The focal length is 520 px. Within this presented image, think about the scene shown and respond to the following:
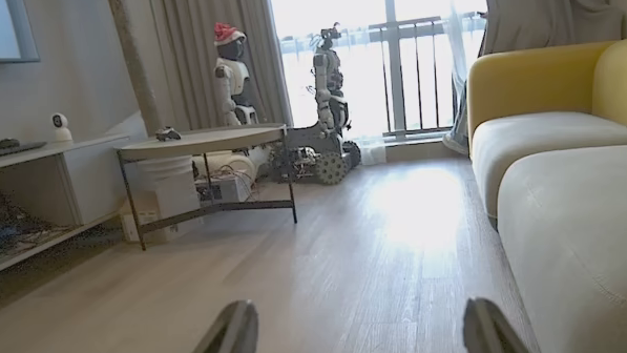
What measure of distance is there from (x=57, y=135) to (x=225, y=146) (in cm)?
80.5

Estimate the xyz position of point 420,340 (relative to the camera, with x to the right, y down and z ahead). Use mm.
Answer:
(260, 399, 1222)

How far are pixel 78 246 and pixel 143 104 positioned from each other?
0.850 metres

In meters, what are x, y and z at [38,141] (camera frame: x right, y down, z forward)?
(-1.245, -0.153, 2.501)

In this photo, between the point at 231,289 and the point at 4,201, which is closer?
the point at 231,289

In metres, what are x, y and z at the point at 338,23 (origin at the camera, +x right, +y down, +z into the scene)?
(0.169, -0.967, 3.444)

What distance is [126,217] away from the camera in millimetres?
2375

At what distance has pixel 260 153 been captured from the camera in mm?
3531

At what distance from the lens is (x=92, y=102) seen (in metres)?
2.907

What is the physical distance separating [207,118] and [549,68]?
223.2 cm

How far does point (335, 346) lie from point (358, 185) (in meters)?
1.843

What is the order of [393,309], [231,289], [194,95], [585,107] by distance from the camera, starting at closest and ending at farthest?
[393,309] < [231,289] < [585,107] < [194,95]

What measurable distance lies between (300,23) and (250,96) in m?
0.634

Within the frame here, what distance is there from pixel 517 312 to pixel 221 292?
3.101 feet

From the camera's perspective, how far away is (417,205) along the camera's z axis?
2439mm

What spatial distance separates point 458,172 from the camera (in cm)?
301.3

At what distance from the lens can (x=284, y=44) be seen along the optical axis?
12.416ft

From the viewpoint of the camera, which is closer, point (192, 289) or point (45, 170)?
point (192, 289)

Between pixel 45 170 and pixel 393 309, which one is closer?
pixel 393 309

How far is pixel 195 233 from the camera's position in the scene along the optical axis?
2507 mm

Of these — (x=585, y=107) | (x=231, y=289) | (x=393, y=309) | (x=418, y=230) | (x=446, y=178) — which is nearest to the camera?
(x=393, y=309)

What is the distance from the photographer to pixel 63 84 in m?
2.725

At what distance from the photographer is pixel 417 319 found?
133.7 centimetres
